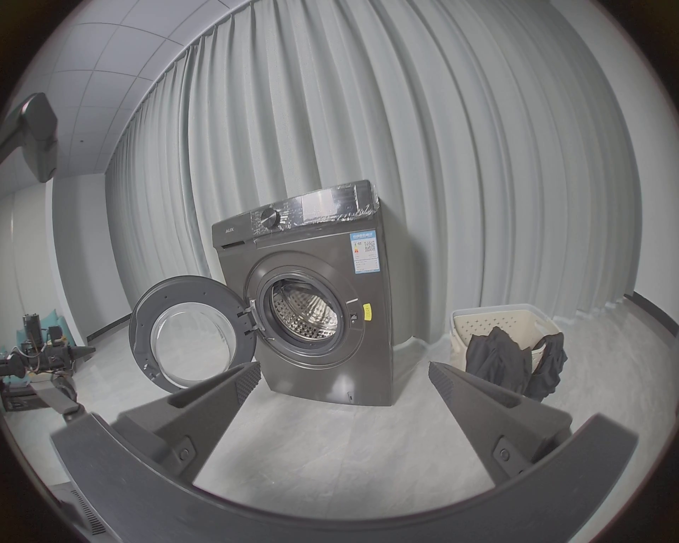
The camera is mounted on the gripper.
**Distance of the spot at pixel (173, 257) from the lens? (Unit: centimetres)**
134.8

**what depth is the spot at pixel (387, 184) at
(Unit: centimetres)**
78.9

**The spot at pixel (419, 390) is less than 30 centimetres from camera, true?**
no

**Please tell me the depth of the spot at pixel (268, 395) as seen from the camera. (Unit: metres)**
0.800

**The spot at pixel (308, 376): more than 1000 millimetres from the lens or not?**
no

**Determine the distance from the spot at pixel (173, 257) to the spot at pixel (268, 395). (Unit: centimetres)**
150.5

